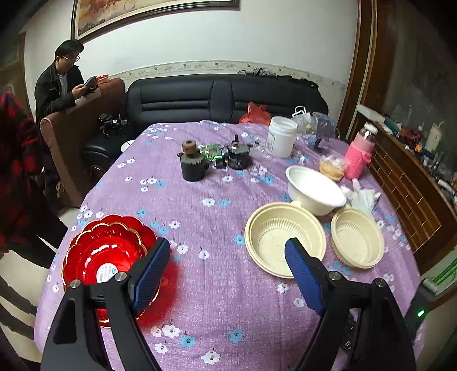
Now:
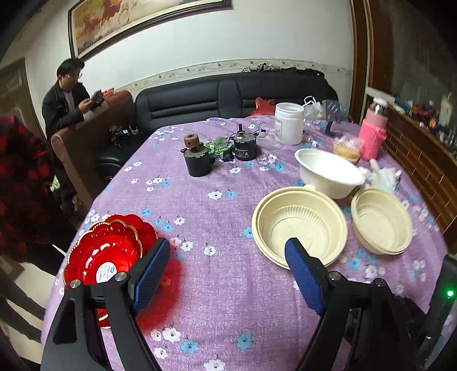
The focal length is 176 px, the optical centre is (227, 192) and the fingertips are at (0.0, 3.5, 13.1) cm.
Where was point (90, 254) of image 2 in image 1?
[89, 254]
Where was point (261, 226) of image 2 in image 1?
[252, 235]
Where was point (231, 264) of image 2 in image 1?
[224, 268]
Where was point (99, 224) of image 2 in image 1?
[98, 225]
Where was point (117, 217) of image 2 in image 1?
[116, 219]
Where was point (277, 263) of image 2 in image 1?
[264, 269]
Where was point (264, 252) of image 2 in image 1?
[254, 258]
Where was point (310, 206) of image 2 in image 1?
[294, 220]
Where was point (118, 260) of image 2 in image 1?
[119, 261]
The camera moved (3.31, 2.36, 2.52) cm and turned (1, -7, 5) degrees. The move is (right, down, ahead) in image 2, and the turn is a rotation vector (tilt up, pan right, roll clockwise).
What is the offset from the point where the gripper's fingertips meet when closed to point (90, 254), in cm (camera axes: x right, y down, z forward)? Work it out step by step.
Match in image 1: (89, 254)
Lens distortion: too large to triangulate
Depth ~ 21.0 cm
Right of the camera ~ -22.5 cm
Down from the camera ~ 10.3 cm
Offset = (right, down, depth) - fingertips = (-22.5, 10.3, 21.0) - (0.0, 3.5, 13.1) = (-22.5, 6.8, 7.9) cm
If I closed now, would that point be between the fingertips? no
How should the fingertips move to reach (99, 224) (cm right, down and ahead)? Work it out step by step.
Match in image 1: (98, 225)
Lens distortion: too large to triangulate
Depth ~ 23.6 cm
Right of the camera ~ -21.8 cm
Down from the camera ~ 5.5 cm
Offset = (right, down, depth) - fingertips = (-21.8, 5.5, 23.6) - (0.0, 3.5, 13.1) = (-21.8, 2.0, 10.5) cm
If I closed now, would that point be between the fingertips? no
